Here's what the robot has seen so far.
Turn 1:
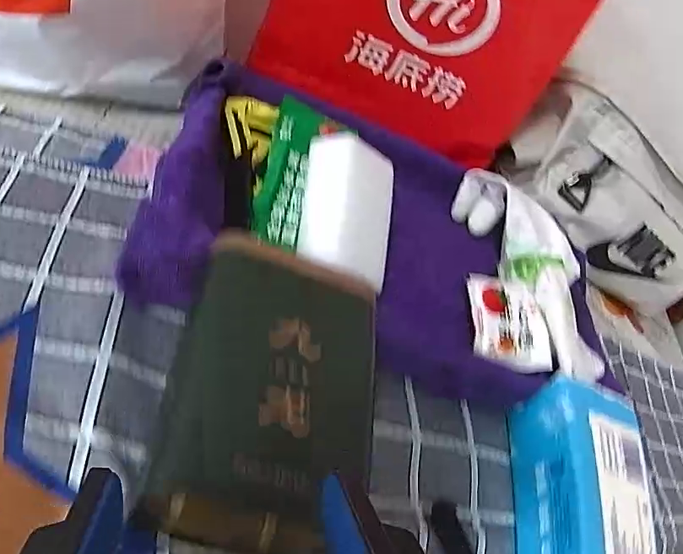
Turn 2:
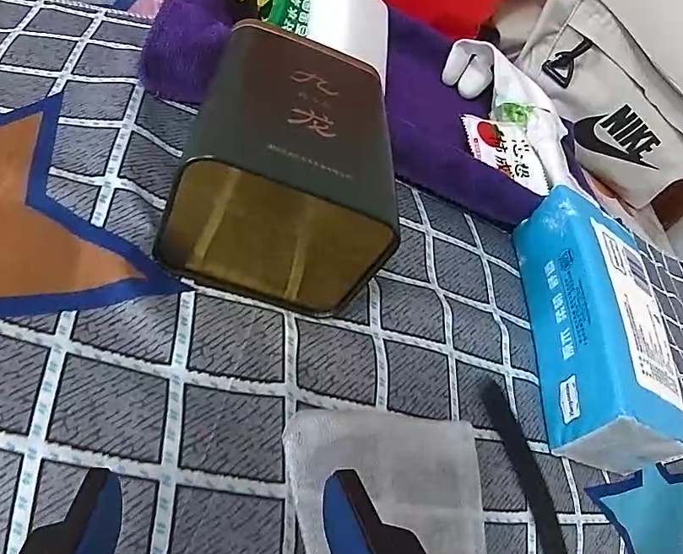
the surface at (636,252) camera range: 32.2 centimetres
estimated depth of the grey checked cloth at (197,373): 17.8 centimetres
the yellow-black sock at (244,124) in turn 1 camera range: 34.6 centimetres
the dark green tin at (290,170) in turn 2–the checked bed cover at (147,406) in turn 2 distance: 9.2 centimetres
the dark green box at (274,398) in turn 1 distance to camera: 17.9 centimetres
